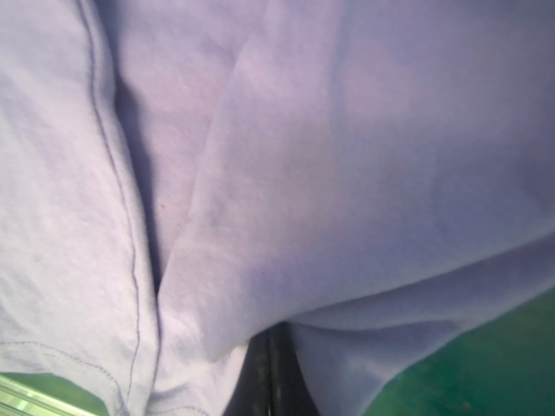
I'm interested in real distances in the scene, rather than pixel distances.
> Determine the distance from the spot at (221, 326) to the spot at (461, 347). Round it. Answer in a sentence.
The estimated distance from the spot at (461, 347) to the spot at (221, 326) is 3 inches.
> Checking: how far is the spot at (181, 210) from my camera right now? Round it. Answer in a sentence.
The image puts the spot at (181, 210) at a depth of 3 inches.
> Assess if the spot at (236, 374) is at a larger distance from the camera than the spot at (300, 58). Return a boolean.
True
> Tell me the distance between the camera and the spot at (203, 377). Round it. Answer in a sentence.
The distance between the camera and the spot at (203, 377) comes out to 4 inches.
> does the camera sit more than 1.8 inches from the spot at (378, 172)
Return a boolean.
True
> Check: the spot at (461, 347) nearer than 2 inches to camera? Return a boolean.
False
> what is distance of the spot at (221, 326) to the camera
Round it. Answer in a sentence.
Looking through the camera, the spot at (221, 326) is about 4 inches away.
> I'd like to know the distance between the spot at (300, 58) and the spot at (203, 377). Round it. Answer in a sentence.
A straight line from the spot at (300, 58) to the spot at (203, 377) would be 5 inches long.
